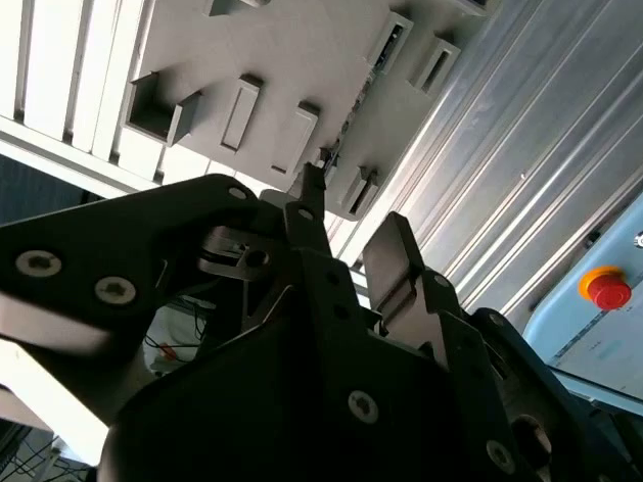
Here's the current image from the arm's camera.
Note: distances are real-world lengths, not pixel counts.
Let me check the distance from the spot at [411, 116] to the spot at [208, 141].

Roughly 162 millimetres

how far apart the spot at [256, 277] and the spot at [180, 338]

Roughly 1452 millimetres

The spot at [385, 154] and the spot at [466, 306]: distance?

Roughly 187 millimetres

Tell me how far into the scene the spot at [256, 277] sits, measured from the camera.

Roughly 106 millimetres

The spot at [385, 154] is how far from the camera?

Roughly 327 millimetres

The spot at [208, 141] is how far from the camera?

Roughly 327 millimetres

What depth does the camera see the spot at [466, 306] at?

Roughly 411 millimetres

